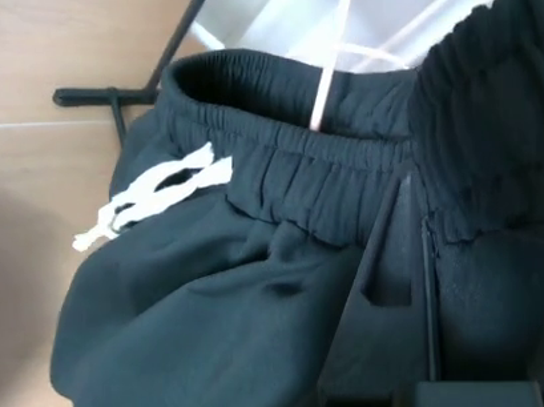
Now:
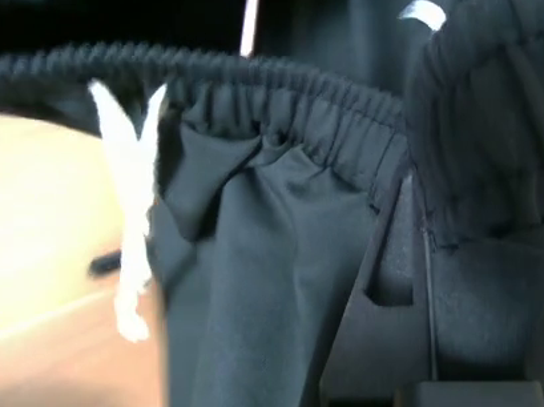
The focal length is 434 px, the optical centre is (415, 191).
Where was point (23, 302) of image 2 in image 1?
out of view
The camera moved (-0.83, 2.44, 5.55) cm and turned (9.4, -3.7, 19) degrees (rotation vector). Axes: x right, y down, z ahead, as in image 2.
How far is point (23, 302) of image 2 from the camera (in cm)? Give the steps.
Match in image 1: out of view, so can't triangulate
Depth by eye ≈ 101.6 cm
